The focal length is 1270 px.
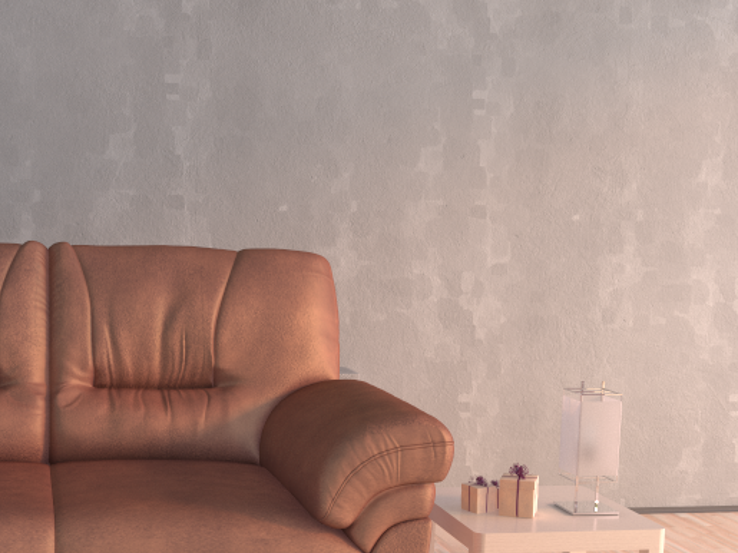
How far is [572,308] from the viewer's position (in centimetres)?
456

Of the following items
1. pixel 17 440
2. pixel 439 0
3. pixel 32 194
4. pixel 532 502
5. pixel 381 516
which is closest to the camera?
pixel 381 516

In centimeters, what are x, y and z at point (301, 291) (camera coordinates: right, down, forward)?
(-18, 4, 330)

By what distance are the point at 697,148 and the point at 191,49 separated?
6.02 feet

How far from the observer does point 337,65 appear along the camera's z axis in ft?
14.1

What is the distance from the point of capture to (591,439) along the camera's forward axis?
140 inches

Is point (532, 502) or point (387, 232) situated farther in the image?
point (387, 232)

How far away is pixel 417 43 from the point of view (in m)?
4.36

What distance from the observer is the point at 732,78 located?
4.67 metres

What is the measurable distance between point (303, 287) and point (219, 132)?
1.07 m

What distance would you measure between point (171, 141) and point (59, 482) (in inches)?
65.0

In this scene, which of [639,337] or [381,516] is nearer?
[381,516]

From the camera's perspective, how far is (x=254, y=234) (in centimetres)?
425

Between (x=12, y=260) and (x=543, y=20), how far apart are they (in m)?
2.16

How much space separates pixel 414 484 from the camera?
261 cm

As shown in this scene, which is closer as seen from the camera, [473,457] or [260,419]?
[260,419]

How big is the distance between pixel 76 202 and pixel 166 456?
4.30 feet

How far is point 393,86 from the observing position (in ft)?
14.3

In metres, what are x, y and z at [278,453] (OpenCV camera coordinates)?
(-0.21, 0.41, 2.94)

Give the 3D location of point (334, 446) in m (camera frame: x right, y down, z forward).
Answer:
(-0.07, 0.35, 2.59)

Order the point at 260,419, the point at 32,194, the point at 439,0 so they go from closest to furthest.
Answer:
the point at 260,419 < the point at 32,194 < the point at 439,0

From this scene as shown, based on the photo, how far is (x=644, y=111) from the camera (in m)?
4.59

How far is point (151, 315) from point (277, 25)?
1439 millimetres
